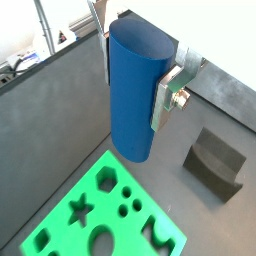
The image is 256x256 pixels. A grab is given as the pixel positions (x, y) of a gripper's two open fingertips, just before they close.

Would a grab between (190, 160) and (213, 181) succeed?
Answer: No

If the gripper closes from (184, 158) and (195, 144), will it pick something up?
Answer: No

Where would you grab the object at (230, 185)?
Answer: [[200, 184], [203, 157]]

